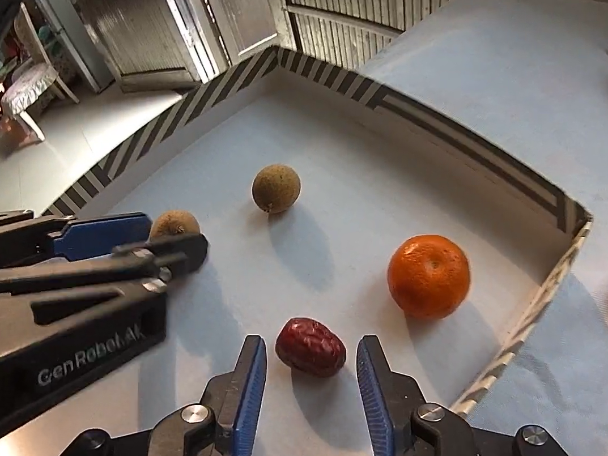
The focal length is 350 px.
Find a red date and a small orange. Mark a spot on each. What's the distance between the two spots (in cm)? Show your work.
Red date: pixel (307, 346), depth ≈ 11.7 cm
Small orange: pixel (430, 269), depth ≈ 12.3 cm
Difference in the image plane ≈ 5.2 cm
Depth difference = 12.3 − 11.7 = 0.6 cm
Straight-line distance = √(difference in the image plane² + depth difference²) = √(5.2² + 0.6²) = 5.2 cm
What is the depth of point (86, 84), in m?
2.201
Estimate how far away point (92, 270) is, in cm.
9.1
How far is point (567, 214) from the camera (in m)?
0.123
